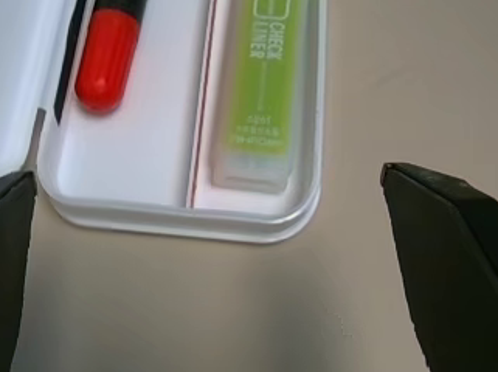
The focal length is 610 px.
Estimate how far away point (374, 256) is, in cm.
18.0
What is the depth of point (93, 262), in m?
0.185
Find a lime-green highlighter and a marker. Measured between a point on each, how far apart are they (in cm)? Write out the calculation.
Lime-green highlighter: at (256, 141), depth ≈ 19.0 cm
Marker: at (121, 0), depth ≈ 21.0 cm
Gap across the image ≈ 6.5 cm
Depth gap = 21.0 - 19.0 = 2.0 cm
Distance = sqrt(gap across the image^2 + depth gap^2) = sqrt(6.5^2 + 2.0^2) = 6.8 cm
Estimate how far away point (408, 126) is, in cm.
19.8
